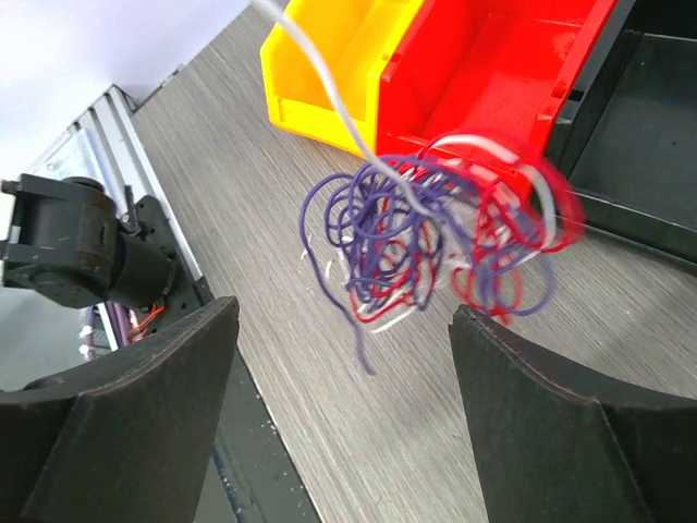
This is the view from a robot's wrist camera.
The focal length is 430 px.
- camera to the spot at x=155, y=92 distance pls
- approx. 54.8 centimeters
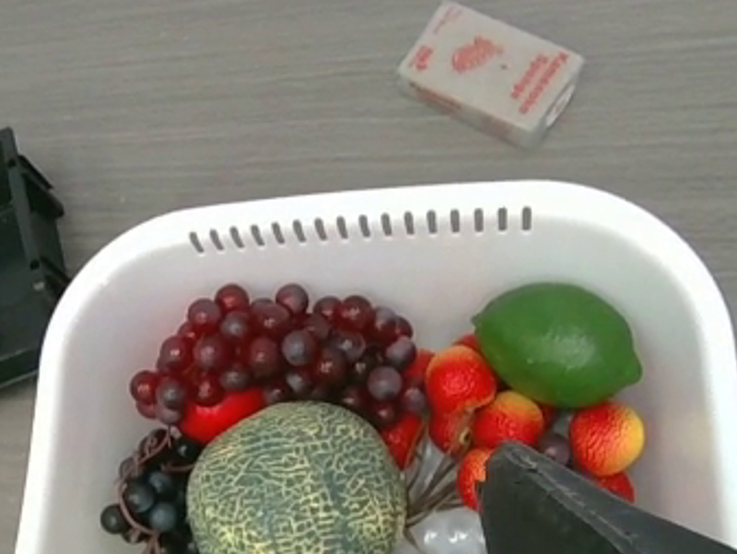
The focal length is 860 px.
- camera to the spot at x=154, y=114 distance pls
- approx. 69.3 centimeters
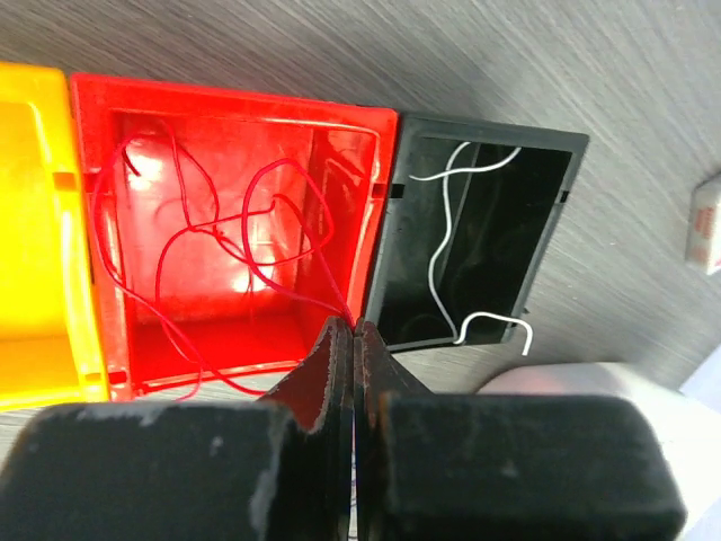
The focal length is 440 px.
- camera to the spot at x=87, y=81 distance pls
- approx. 13.8 centimeters
